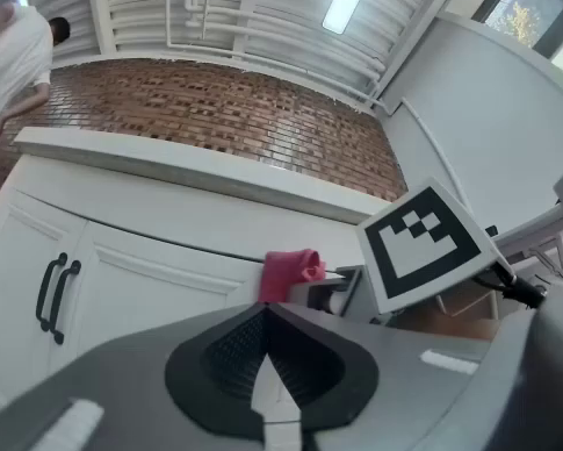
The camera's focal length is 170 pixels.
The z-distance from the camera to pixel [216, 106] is 98.4cm.
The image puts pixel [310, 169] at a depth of 103.4cm.
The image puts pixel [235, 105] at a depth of 104.2cm.
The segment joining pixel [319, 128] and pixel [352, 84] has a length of 106.5cm.
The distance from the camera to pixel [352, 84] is 160.1cm.
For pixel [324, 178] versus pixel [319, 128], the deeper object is pixel [319, 128].
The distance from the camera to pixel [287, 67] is 137.2cm.
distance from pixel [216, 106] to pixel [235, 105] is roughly 13.3cm
